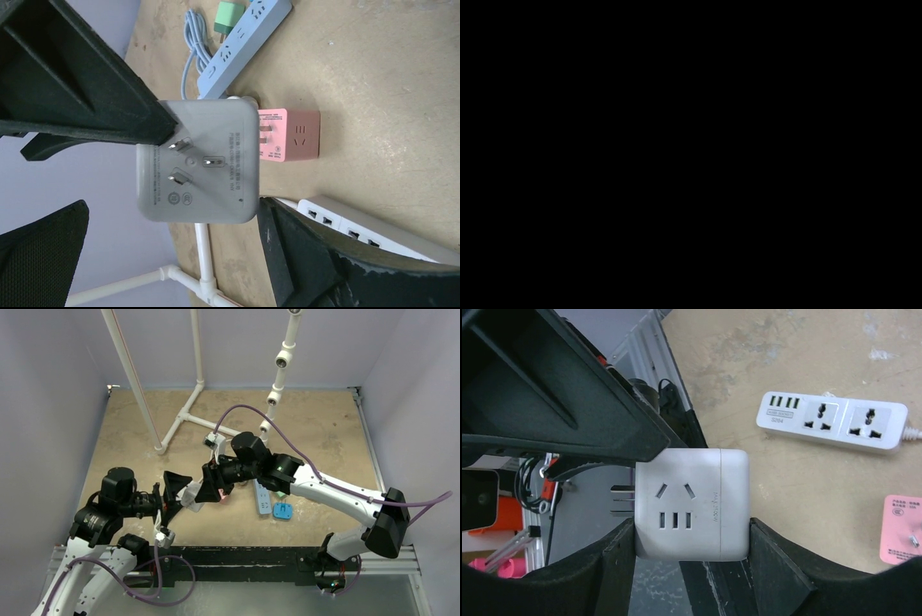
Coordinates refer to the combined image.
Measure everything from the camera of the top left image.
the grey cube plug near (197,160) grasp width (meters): 0.05
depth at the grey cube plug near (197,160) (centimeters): 12
